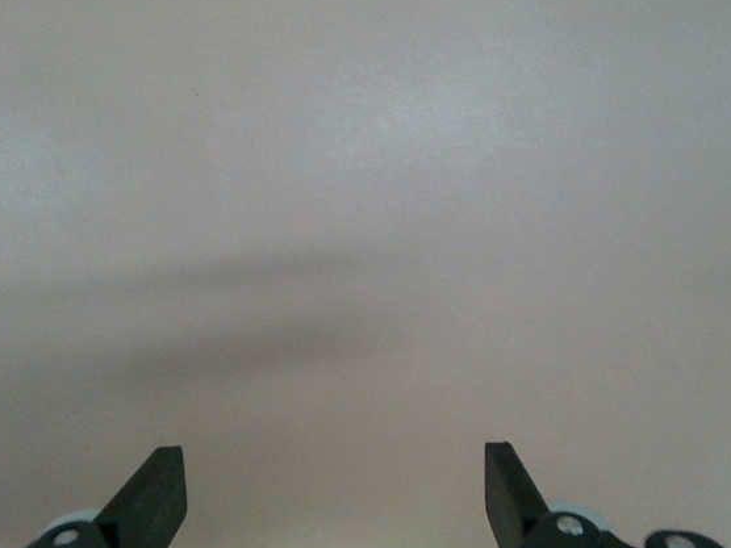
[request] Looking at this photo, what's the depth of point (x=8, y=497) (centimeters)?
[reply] About 65.4 cm from the camera.
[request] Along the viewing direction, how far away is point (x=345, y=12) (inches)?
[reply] Around 21.8 in.
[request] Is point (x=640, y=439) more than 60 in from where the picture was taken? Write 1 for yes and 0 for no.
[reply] 0
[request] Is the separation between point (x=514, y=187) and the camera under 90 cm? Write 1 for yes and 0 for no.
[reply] 1
